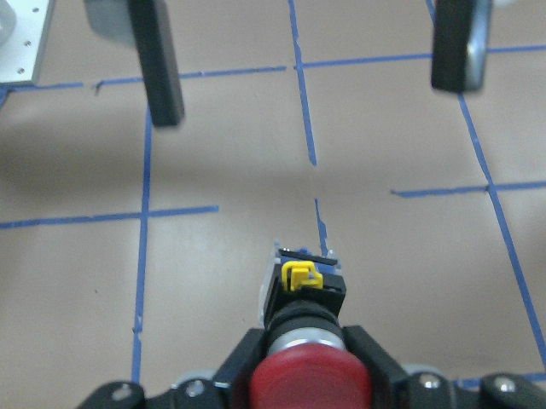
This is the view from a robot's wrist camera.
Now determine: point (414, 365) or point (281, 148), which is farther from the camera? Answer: point (281, 148)
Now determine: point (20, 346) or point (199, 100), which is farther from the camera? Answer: point (199, 100)
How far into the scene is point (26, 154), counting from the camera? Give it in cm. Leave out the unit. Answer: 59.0
